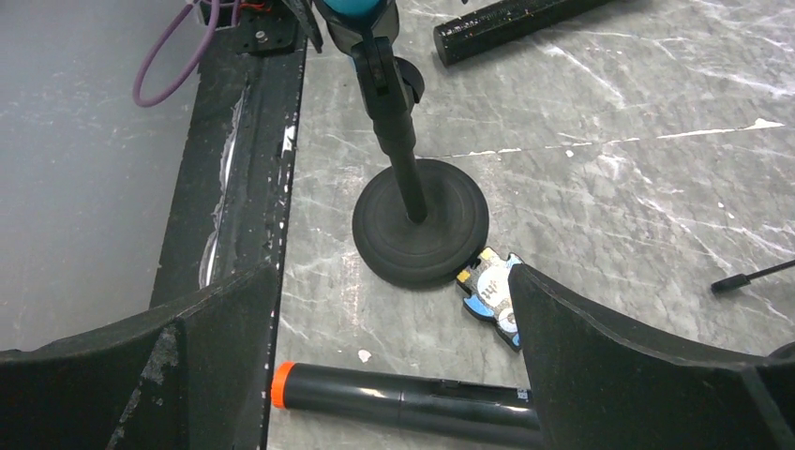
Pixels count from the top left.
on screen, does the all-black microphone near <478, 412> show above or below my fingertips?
Below.

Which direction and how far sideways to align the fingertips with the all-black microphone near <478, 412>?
Right: 52 mm.

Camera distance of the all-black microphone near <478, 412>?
256 mm.

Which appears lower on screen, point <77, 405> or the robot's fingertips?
Point <77, 405>.

